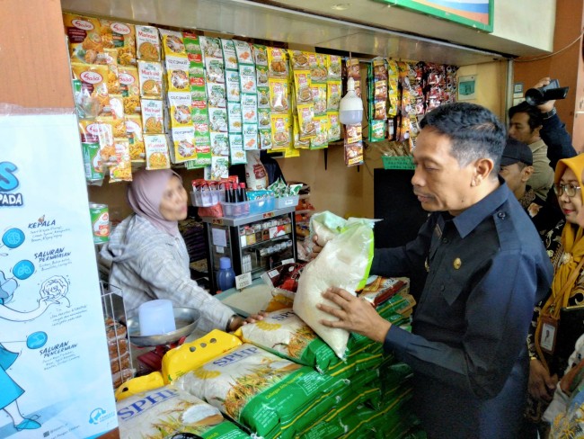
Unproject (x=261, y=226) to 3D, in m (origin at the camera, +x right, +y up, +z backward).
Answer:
(-0.19, -0.04, -2.40)

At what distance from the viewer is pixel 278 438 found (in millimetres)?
1145

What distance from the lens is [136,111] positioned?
155 cm

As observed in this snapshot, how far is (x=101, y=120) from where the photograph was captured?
141 cm

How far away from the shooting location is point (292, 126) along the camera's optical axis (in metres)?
2.24

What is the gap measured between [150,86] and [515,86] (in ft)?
10.5

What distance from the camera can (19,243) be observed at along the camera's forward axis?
59 cm

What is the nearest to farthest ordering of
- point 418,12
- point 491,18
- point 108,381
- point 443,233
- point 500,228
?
point 108,381
point 500,228
point 443,233
point 418,12
point 491,18

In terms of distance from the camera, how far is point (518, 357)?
1.35 metres

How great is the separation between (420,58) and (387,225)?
1.30m

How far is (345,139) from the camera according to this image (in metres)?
2.53

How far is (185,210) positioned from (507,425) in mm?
1746

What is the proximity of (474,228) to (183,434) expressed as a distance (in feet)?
3.41

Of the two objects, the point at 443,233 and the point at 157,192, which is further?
the point at 157,192

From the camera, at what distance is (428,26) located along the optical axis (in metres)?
2.11

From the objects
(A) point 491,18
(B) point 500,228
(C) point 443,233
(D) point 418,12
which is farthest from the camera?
(A) point 491,18

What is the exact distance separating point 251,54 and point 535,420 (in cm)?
229

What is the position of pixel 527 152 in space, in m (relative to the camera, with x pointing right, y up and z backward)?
(1.47, 0.42, -2.43)

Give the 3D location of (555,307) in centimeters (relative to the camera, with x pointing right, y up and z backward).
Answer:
(126, -42, -186)

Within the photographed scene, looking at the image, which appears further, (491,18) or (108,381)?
(491,18)

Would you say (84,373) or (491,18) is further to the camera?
(491,18)

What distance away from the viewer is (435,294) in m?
1.36

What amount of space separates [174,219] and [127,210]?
3.06 ft
